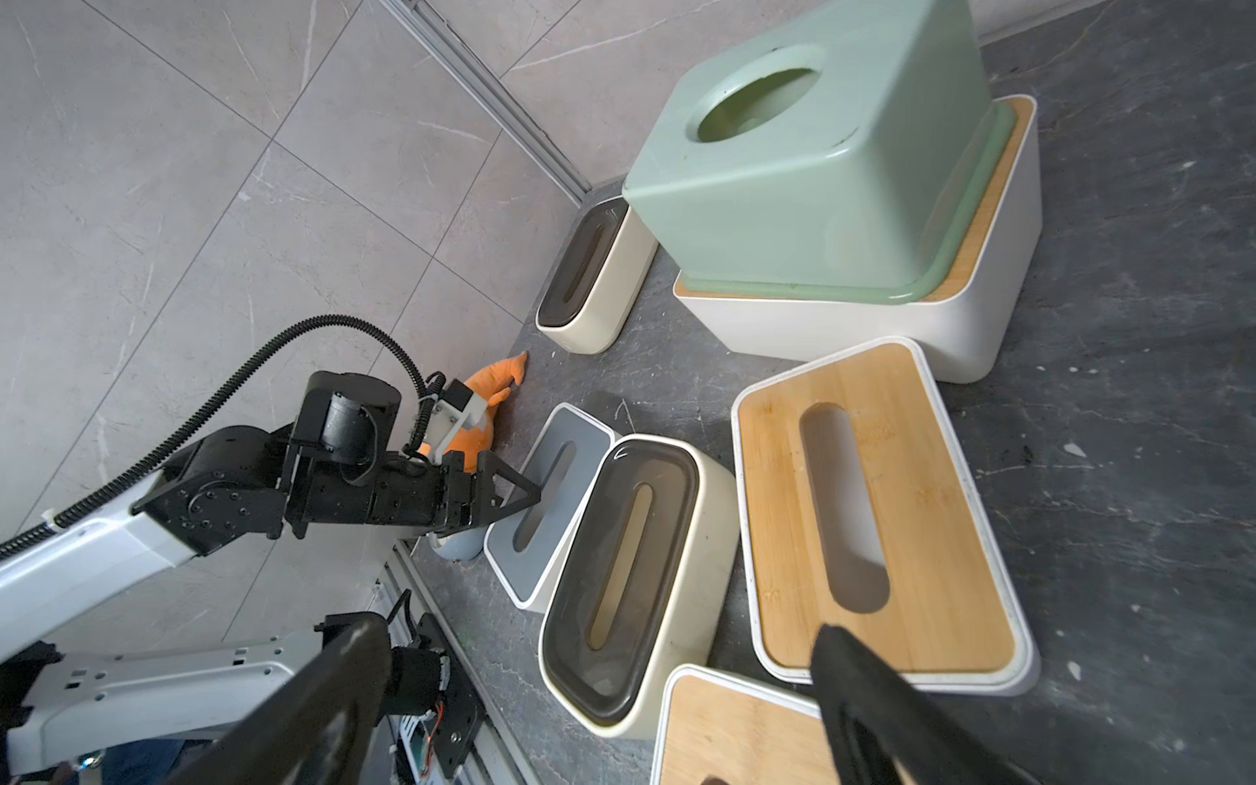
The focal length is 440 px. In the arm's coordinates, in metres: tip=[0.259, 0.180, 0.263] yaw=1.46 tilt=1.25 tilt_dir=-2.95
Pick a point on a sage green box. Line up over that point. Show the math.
Sage green box: at (813, 170)
Where the gripper would land: (906, 725)
Offset right in the picture ≈ 0.075 m (as if seen from straight overhead; perspective puts the point's pixel left of the landing spot)
Offset up in the picture ≈ 0.181 m
Picture right, in the arm's axes = (cos(yaw), sin(yaw)) = (cos(1.46), sin(1.46)) = (0.111, 0.994)
Picture up, in the arm's axes = (-sin(yaw), cos(yaw)) = (-0.994, 0.111)
Move = offset right · picture right + offset up · picture up = 0.075 · (0.111, 0.994) + 0.181 · (-0.994, 0.111) = (-0.172, 0.095) m
Target = tip + move = (0.259, 0.180) + (-0.172, 0.095) = (0.087, 0.275) m
Distance to move = √((-0.172)² + 0.095²) = 0.196 m
Lined up to begin with (within 0.02 m)? 0.196 ≥ 0.02, so no
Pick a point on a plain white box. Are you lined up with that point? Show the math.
Plain white box: at (957, 325)
Where the gripper would land: (906, 725)
Offset right in the picture ≈ 0.104 m
Offset up in the picture ≈ 0.161 m
Picture right, in the arm's axes = (cos(yaw), sin(yaw)) = (cos(1.46), sin(1.46)) = (0.111, 0.994)
Picture up, in the arm's axes = (-sin(yaw), cos(yaw)) = (-0.994, 0.111)
Move = offset right · picture right + offset up · picture up = 0.104 · (0.111, 0.994) + 0.161 · (-0.994, 0.111) = (-0.148, 0.121) m
Target = tip + move = (0.259, 0.180) + (-0.148, 0.121) = (0.111, 0.301) m
Distance to move = √((-0.148)² + 0.121²) = 0.191 m
Lined up (within 0.02 m)? 0.191 ≥ 0.02, so no
